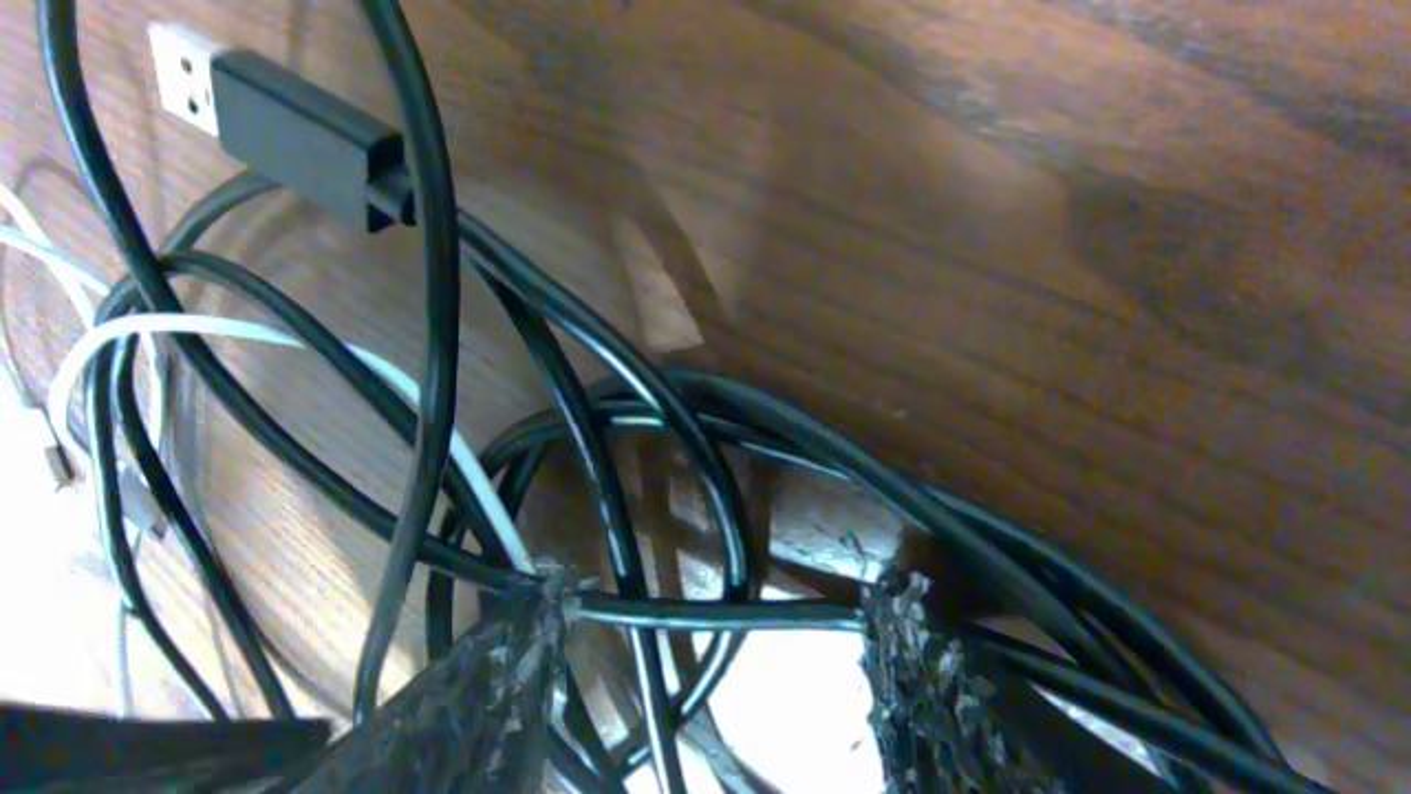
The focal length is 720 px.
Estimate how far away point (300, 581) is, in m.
0.175
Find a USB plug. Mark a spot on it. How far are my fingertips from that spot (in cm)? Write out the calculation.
Where the fingertips would meet: at (697, 656), depth ≈ 9.5 cm
USB plug: at (276, 111), depth ≈ 12.2 cm
Ahead = object depth − fingertip depth = 12.2 − 9.5 = 2.7 cm
Right of the fingertips ≈ -7.3 cm
Down from the fingertips ≈ -8.4 cm
Straight-line distance = √(ahead² + right² + down²) = √(2.7² + (-7.3)² + (-8.4)²) = 11.5 cm
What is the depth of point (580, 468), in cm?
12.4
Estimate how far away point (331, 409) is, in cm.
15.4
